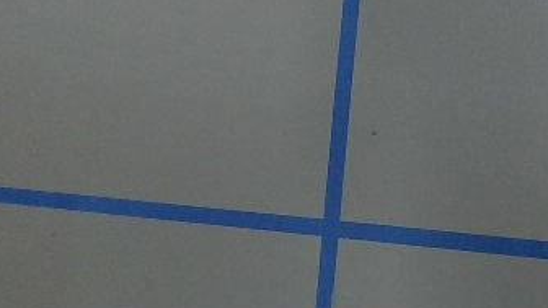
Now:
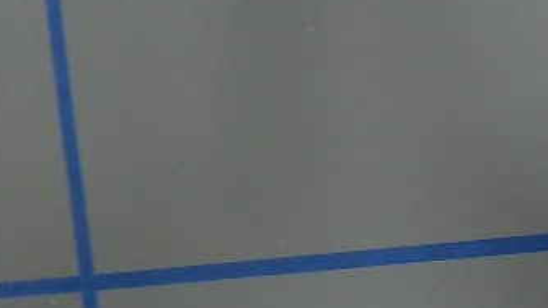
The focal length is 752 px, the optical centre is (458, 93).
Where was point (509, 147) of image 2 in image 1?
[142, 114]
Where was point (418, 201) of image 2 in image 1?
[53, 149]
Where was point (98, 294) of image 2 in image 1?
out of view
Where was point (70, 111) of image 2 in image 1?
out of view
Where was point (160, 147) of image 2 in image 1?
out of view
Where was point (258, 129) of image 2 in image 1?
out of view
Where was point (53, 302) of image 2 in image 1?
out of view
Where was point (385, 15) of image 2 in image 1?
out of view
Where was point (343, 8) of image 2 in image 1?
out of view
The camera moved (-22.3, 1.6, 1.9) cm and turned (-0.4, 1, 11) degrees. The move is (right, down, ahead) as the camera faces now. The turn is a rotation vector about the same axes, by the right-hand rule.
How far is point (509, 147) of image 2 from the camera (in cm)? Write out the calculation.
Same point in image 1: (142, 114)
Lens distortion: small
Without the rotation = (142, 114) rotated by (0.4, -1, -11) degrees = (136, 171)
Parallax in x = 136 - 509 = -373 px
Pixels from centre = 136 - 458 = -322 px
Depth = (focal length × move right - pixels from centre × move ahead) / parallax = (752 × (-22.3) - (-322) × 1.9) / (-373) = (-16769.6 - (-611.8)) / (-373) = -16157.8 / (-373) = 43.3 cm
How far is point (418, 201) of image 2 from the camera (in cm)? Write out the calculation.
Same point in image 1: (53, 149)
Lens distortion: small
Without the rotation = (53, 149) rotated by (0.4, -1, -11) degrees = (54, 222)
Parallax in x = 54 - 418 = -364 px
Pixels from centre = 54 - 458 = -404 px
Depth = (focal length × move right - pixels from centre × move ahead) / parallax = (752 × (-22.3) - (-404) × 1.9) / (-364) = (-16769.6 - (-767.6)) / (-364) = -16002 / (-364) = 44.0 cm
